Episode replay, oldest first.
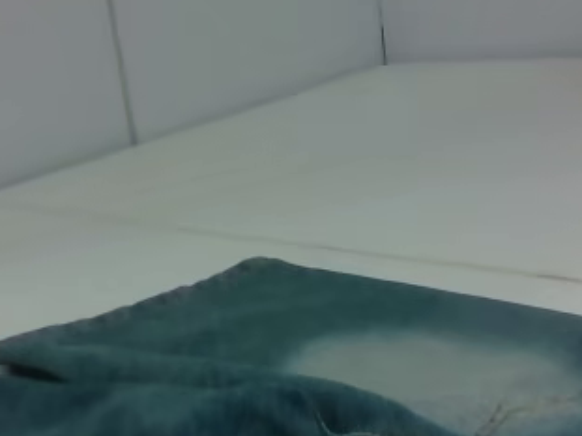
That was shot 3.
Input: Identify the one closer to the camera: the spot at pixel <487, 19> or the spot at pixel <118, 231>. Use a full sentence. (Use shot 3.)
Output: For the spot at pixel <487, 19> versus the spot at pixel <118, 231>, closer to the camera is the spot at pixel <118, 231>.
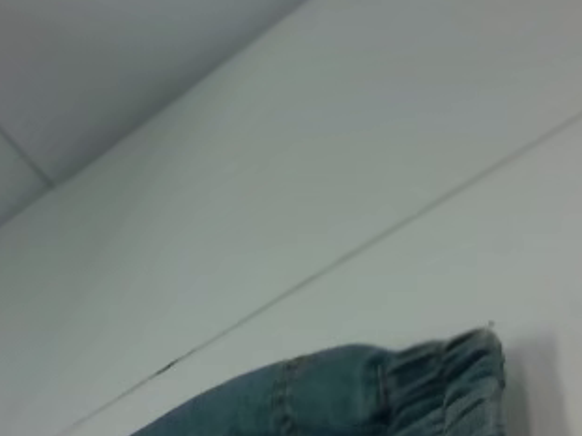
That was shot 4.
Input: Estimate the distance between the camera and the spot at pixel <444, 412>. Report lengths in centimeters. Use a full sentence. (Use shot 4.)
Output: The camera depth at the spot at pixel <444, 412> is 35.1 centimetres.
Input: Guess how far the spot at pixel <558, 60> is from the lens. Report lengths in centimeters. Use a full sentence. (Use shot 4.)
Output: The distance between the lens and the spot at pixel <558, 60> is 57.4 centimetres.
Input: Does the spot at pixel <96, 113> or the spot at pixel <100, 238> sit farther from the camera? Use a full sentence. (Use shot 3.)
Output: Seen from the camera, of the spot at pixel <96, 113> and the spot at pixel <100, 238> the further one is the spot at pixel <96, 113>.
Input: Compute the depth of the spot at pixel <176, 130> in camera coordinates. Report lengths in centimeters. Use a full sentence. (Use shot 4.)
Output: From where the picture was taken, the spot at pixel <176, 130> is about 103.5 centimetres away.
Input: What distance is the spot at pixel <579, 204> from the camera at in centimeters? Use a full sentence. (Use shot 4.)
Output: The estimated depth of the spot at pixel <579, 204> from the camera is 44.7 centimetres.
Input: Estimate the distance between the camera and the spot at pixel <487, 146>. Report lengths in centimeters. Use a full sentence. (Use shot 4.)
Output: From the look of it, the spot at pixel <487, 146> is 54.8 centimetres from the camera.
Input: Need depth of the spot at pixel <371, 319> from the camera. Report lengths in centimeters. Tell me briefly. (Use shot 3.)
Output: The depth of the spot at pixel <371, 319> is 56.2 centimetres.
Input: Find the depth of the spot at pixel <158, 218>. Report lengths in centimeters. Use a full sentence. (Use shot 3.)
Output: Looking through the camera, the spot at pixel <158, 218> is about 82.8 centimetres away.
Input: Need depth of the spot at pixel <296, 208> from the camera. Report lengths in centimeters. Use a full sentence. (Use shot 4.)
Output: The distance between the lens and the spot at pixel <296, 208> is 65.9 centimetres.
